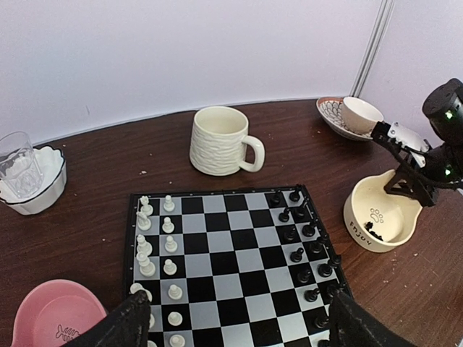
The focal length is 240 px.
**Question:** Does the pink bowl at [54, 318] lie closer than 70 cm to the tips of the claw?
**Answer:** yes

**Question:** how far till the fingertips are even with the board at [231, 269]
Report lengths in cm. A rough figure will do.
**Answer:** Roughly 15 cm.

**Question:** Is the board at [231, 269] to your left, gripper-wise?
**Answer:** yes

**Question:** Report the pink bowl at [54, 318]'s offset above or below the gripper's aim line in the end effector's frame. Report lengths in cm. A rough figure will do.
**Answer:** Down by 15 cm.

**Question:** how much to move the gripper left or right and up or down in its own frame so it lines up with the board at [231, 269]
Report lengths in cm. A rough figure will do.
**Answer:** Left by 1 cm, down by 13 cm.

